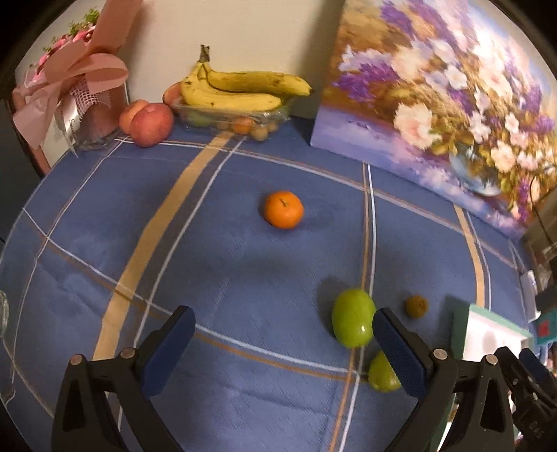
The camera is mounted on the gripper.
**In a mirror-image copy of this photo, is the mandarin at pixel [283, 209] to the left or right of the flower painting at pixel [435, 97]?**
right

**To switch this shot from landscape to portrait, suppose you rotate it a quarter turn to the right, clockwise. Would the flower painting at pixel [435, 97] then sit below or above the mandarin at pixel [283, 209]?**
below

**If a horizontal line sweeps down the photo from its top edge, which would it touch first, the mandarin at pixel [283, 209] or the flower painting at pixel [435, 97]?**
the flower painting

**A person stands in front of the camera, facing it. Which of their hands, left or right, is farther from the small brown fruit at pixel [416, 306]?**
right

